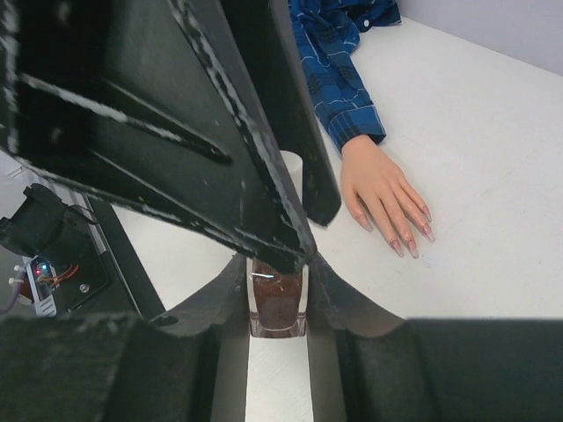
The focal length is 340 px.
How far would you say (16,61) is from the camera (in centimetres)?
7.5

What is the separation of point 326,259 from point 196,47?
0.406 meters

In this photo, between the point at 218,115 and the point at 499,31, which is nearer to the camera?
the point at 218,115

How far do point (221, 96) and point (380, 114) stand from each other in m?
0.556

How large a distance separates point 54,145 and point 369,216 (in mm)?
429

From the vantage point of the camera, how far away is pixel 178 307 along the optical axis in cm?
8.6

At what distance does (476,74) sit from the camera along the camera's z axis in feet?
1.913

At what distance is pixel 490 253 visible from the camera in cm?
41.5

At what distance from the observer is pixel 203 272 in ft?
1.602

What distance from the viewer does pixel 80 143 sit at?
0.298 feet

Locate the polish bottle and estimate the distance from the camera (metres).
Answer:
[276,315], 0.118 metres

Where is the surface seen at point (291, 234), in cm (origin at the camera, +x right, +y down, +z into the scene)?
(0.2, 0.5, 8.9)

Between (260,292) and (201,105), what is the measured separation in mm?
62

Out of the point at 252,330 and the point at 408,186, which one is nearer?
the point at 252,330

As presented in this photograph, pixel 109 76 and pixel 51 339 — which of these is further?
pixel 109 76

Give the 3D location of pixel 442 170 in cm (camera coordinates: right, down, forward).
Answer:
(23.1, -6.5, 49.4)

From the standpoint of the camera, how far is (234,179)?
0.281 feet

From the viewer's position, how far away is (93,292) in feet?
1.646
